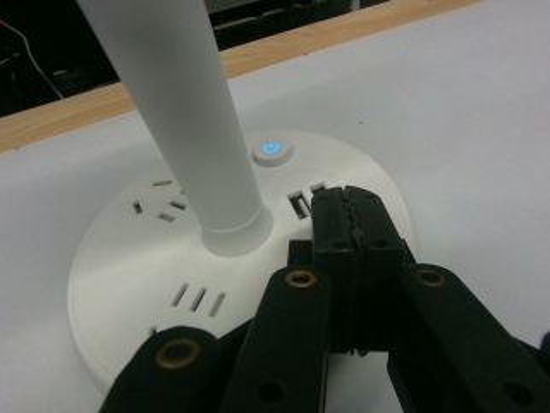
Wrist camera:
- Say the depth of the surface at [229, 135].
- 9.7 cm
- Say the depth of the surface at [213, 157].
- 9.7 cm
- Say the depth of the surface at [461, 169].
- 16.9 cm
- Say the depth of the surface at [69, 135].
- 25.2 cm
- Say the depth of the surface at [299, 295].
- 6.8 cm
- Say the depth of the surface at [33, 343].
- 14.9 cm
